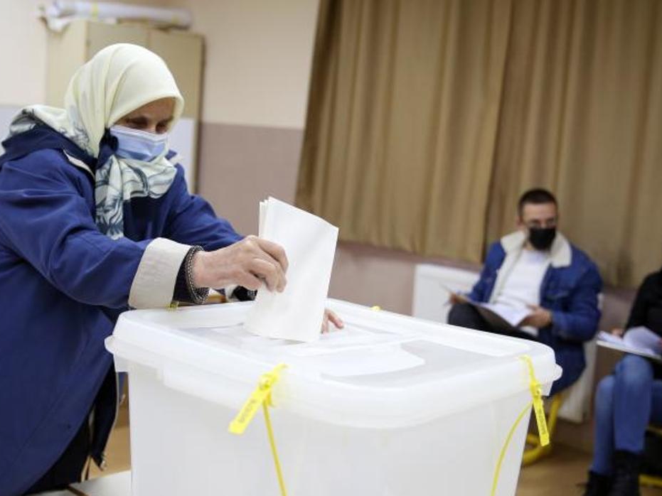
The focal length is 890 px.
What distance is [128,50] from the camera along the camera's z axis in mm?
1525

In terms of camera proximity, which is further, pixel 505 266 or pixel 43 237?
pixel 505 266

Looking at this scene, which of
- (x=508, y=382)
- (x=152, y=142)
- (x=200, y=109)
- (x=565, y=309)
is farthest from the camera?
(x=200, y=109)

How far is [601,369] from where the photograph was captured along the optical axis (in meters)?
4.21

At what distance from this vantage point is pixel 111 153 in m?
1.49

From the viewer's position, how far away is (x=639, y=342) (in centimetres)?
366

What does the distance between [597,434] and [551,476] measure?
0.39m

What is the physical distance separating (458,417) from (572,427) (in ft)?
11.4

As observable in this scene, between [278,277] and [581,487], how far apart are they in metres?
3.01

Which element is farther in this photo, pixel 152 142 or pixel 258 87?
pixel 258 87

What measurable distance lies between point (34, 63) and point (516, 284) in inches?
136

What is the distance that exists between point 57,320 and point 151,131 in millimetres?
370

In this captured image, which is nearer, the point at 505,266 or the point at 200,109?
the point at 505,266

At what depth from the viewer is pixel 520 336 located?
3936 mm

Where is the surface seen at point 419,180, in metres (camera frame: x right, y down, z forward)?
(0.47, -0.36, 4.77)

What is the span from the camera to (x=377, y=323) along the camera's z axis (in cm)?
142

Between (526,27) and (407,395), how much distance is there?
12.1 feet

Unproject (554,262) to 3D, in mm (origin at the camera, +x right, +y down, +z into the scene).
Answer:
(1005, 66, 4066)

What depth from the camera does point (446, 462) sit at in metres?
1.08

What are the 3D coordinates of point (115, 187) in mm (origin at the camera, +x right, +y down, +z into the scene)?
(-355, -100, 1459)

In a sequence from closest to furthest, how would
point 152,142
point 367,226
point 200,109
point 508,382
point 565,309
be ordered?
1. point 508,382
2. point 152,142
3. point 565,309
4. point 367,226
5. point 200,109

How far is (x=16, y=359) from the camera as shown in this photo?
1.41m

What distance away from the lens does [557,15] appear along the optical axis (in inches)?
167
